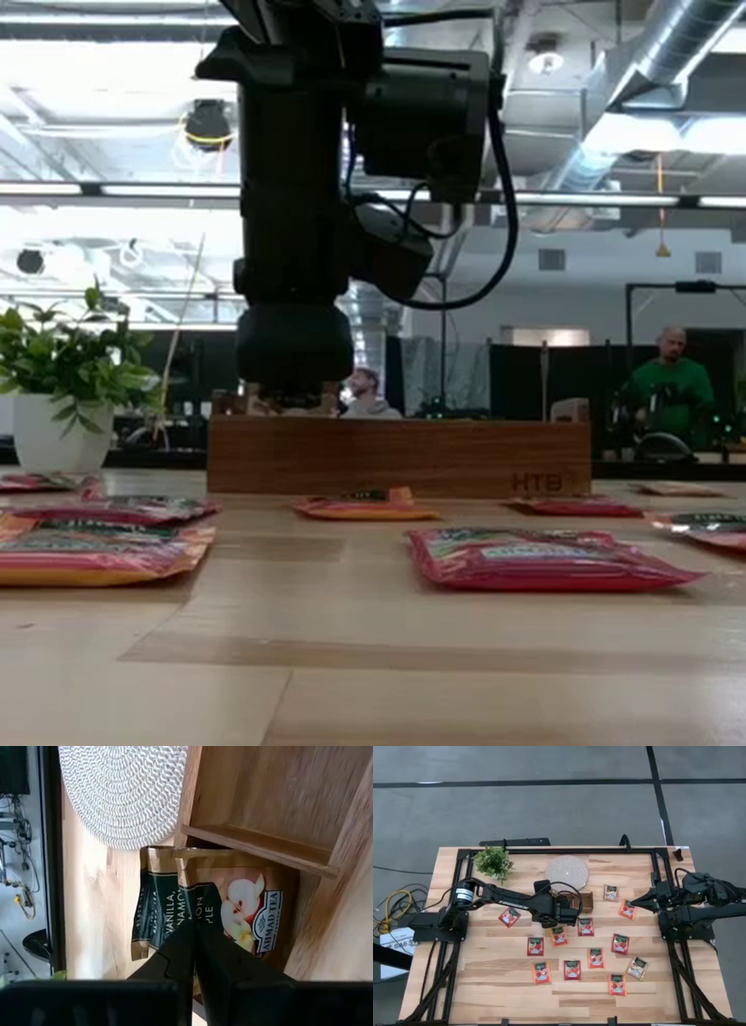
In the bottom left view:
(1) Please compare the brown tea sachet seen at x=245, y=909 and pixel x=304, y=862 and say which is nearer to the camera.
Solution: pixel x=304, y=862
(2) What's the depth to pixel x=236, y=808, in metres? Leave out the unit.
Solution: 0.145
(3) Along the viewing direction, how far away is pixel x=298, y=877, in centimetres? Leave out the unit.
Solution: 13.5
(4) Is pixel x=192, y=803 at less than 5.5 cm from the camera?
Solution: no
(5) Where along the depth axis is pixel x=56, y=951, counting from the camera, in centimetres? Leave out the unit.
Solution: 35.8
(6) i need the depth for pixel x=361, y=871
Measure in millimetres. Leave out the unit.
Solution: 124
